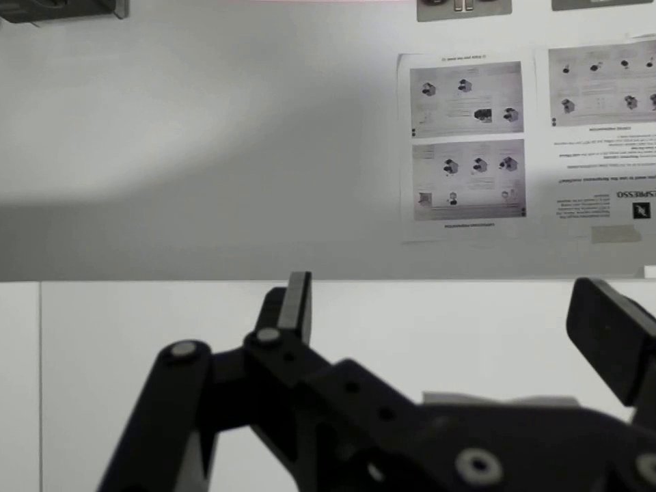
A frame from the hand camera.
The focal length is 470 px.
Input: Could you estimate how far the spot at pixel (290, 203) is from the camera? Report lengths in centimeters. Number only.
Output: 75.9
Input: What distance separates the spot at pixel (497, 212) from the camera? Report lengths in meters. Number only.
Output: 0.718
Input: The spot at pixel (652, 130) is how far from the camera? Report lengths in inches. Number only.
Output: 27.4
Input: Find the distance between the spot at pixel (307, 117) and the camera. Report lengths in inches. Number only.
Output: 29.9
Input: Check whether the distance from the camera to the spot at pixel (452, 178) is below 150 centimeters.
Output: Yes
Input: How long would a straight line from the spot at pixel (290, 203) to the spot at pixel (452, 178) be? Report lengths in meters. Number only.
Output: 0.258
